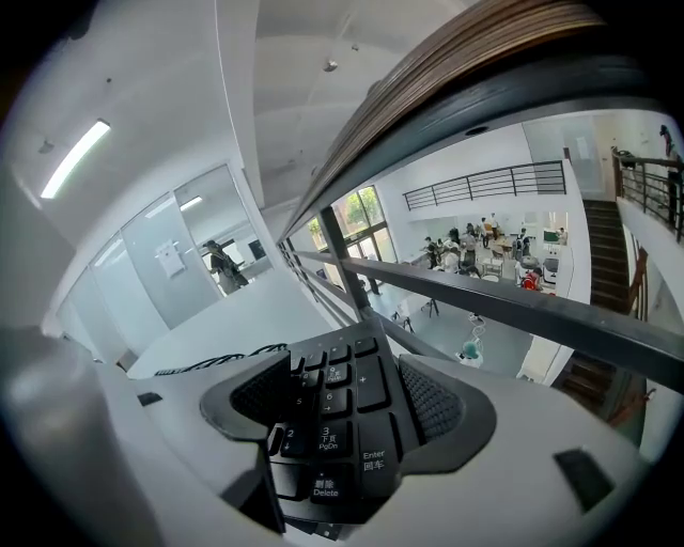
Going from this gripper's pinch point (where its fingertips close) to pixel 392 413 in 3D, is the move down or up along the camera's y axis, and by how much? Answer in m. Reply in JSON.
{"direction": "down", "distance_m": 0.026}

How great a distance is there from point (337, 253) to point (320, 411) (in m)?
0.395

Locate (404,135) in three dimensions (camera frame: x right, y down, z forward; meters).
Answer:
(0.061, -0.137, 0.125)

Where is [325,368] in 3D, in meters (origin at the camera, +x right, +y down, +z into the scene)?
(-0.013, 0.070, 0.110)

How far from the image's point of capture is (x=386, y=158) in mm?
163

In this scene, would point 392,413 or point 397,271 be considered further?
point 397,271

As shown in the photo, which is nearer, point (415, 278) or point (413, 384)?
point (413, 384)

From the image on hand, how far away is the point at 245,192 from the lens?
180.8cm

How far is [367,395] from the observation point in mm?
84

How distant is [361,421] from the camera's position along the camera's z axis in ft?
0.237

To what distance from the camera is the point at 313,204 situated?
0.418 metres

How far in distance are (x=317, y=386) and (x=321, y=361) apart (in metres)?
0.018

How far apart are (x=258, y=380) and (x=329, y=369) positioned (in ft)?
0.170

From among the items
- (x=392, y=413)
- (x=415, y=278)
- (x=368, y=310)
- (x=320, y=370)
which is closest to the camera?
(x=392, y=413)

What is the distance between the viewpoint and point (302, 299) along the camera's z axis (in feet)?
1.150

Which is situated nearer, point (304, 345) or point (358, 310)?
point (304, 345)

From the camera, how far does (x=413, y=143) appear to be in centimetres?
12.7

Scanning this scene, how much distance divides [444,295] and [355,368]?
5.58 inches

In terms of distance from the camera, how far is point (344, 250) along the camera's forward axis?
1.478 ft

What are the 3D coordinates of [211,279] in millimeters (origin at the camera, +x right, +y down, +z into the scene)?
(-1769, 78, 1814)

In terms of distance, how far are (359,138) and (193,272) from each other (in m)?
2.537

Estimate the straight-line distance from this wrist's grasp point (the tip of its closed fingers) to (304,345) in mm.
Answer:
35

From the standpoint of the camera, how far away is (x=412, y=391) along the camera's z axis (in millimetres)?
79

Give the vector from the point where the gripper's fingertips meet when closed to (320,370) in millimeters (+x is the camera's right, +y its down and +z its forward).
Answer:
(-10, 18, 1)

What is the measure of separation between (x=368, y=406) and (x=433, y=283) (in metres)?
0.159

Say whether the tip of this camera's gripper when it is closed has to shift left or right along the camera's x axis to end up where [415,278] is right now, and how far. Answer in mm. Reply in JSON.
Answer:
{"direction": "right", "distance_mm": 107}

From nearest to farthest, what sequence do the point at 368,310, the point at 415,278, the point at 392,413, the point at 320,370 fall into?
the point at 392,413, the point at 320,370, the point at 415,278, the point at 368,310
